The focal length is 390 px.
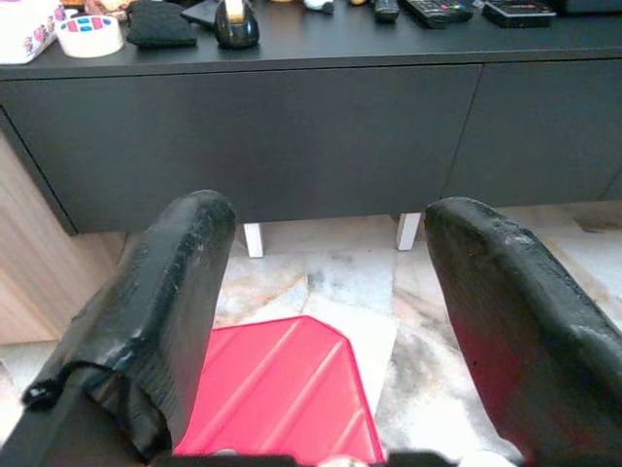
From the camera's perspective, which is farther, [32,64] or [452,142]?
[452,142]

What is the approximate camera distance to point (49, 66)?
57.1 cm

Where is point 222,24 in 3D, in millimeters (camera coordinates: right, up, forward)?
(-135, 320, 616)

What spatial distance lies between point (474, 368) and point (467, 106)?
680mm

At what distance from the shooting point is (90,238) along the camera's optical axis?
876 mm

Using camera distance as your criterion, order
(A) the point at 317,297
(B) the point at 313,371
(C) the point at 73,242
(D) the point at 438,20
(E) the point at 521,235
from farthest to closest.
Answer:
1. (A) the point at 317,297
2. (C) the point at 73,242
3. (D) the point at 438,20
4. (B) the point at 313,371
5. (E) the point at 521,235

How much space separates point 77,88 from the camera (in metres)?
0.589

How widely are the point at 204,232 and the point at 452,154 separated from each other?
720 millimetres

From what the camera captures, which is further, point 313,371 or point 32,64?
point 32,64

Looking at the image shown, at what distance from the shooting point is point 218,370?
38.0 centimetres

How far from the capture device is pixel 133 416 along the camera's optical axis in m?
0.063

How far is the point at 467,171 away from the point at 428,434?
51.3 centimetres

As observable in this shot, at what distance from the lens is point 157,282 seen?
6.1 cm

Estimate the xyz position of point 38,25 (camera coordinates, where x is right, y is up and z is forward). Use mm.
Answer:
(-421, 316, 616)

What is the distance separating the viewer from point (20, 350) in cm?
73.3

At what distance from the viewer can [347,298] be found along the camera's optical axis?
1009mm

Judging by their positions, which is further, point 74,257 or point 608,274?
point 608,274

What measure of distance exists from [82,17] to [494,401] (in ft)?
2.537

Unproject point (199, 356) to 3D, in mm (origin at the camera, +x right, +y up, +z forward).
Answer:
(-21, -24, 75)

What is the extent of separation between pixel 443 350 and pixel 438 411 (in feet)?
0.478

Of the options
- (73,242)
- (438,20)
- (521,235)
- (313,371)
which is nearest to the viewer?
(521,235)

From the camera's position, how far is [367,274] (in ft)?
3.505

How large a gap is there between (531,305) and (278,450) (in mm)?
320
